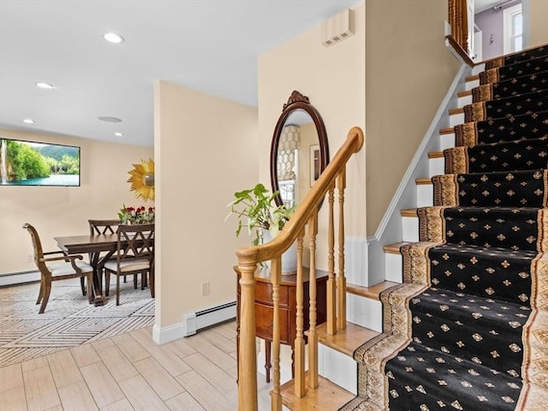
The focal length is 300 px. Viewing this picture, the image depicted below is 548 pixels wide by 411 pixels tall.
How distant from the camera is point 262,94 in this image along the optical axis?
7.71 feet

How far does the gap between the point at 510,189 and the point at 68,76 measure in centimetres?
348

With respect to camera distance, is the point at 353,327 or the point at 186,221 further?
the point at 186,221

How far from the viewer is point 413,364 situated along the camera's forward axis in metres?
1.21

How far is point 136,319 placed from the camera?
11.1ft

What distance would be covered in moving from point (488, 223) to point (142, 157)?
597cm

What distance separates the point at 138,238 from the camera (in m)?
4.00

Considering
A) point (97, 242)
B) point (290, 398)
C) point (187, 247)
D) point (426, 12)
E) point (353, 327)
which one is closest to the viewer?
point (290, 398)

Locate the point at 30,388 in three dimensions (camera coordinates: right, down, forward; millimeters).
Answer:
(-1696, 1275, 2159)

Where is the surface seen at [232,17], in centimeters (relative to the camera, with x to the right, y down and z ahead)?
(-26, -116, 189)

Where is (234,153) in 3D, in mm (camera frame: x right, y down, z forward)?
(-435, -574, 3375)

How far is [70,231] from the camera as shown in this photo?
531 cm

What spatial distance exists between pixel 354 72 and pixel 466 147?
97 centimetres

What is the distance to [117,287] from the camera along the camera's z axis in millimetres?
3813

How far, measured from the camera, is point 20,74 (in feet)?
8.81

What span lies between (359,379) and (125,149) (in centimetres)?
591

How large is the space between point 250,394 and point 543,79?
2.96 m

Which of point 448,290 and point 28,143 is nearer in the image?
point 448,290

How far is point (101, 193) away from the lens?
5661 millimetres

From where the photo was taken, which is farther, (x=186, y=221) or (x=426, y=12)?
(x=186, y=221)

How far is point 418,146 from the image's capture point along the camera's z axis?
2.15m

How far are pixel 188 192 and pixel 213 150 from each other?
1.74ft

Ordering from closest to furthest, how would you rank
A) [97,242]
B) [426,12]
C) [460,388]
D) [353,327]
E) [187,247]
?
[460,388], [353,327], [426,12], [187,247], [97,242]
